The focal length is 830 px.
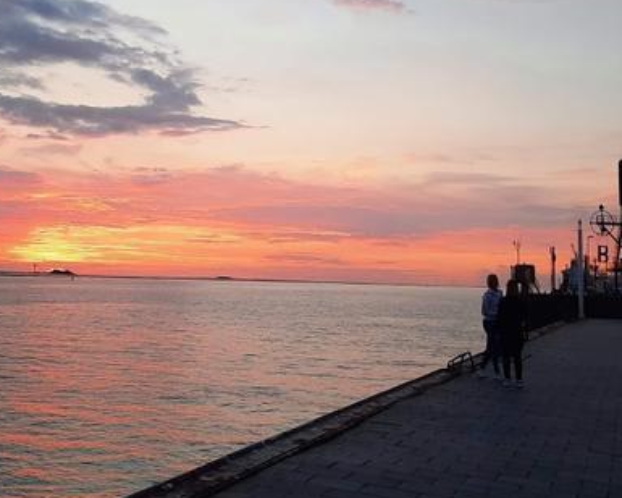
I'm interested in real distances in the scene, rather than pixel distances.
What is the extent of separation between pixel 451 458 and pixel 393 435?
3.94ft

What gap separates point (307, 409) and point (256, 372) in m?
8.64

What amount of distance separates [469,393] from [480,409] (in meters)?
1.67

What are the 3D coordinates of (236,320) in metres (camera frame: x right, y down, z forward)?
(-6.32, 6.00, 70.21)

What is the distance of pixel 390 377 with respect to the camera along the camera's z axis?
93.3 ft

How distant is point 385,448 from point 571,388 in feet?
22.9

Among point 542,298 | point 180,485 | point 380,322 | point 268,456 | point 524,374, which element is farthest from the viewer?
point 380,322

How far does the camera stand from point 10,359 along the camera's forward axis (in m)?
32.4

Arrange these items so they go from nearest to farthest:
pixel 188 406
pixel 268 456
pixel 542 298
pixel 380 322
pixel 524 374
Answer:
pixel 268 456 < pixel 524 374 < pixel 188 406 < pixel 542 298 < pixel 380 322

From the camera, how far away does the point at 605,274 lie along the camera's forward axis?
6550cm

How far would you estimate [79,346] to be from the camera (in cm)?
3939

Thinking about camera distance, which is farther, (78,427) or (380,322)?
(380,322)

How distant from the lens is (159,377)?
88.5ft

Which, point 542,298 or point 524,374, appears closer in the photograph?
point 524,374

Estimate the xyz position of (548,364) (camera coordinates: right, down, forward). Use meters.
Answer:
(5.17, 2.51, 19.33)

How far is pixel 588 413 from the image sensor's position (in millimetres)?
12842

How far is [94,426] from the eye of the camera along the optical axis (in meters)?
18.2

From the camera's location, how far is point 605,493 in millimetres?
8253

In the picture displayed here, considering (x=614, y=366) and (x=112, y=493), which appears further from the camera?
(x=614, y=366)

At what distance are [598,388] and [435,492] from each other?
28.7 feet

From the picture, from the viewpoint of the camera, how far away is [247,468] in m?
8.15

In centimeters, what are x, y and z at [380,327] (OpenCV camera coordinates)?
(530, 607, 6707)

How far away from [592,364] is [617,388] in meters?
4.07
